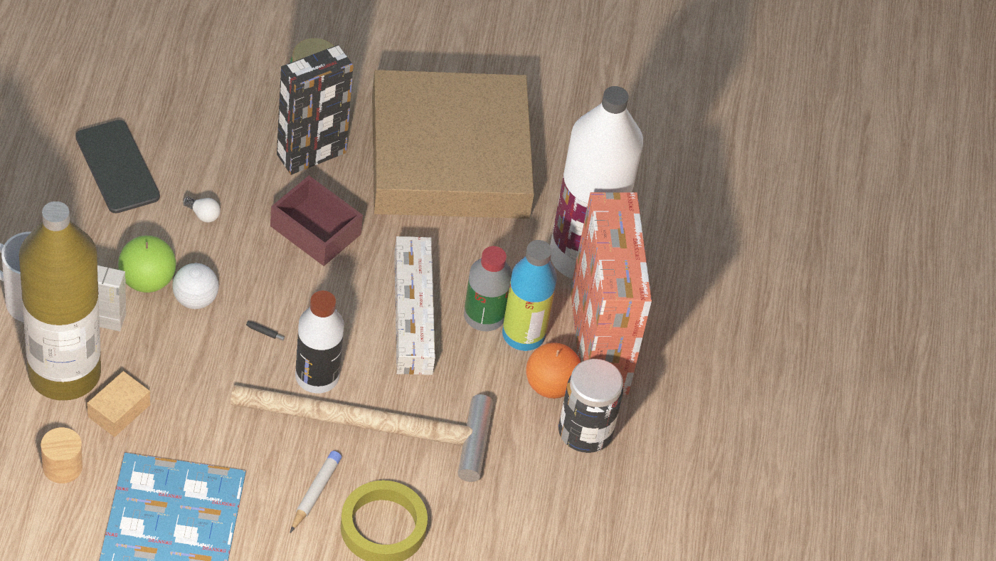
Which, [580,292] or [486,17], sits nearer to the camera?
[580,292]

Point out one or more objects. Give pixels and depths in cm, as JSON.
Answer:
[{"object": "bottle", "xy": [60, 306], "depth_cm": 301.6}, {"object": "box", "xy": [314, 109], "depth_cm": 332.8}]

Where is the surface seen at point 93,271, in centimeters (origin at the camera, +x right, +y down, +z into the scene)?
(-46.2, -1.0, 301.1)

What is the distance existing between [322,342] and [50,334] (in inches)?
12.53

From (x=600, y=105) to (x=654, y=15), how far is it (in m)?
0.520

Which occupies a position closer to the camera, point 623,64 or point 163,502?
point 163,502

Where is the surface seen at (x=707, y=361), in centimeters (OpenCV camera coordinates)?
(26.2, 10.1, 329.9)

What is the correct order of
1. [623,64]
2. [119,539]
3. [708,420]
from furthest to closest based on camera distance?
1. [623,64]
2. [708,420]
3. [119,539]

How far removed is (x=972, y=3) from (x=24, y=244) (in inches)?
57.09

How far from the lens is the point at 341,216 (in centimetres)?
335.9

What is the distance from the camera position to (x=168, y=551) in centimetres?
304.7

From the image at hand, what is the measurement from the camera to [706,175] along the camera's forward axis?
3480 mm

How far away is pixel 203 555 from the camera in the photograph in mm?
3048

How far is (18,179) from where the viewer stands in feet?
11.030

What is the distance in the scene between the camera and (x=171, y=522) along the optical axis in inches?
120.89

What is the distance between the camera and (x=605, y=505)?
3156 mm

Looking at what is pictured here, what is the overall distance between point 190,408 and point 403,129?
48.5cm

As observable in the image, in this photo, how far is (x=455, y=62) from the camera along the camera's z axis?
3556mm
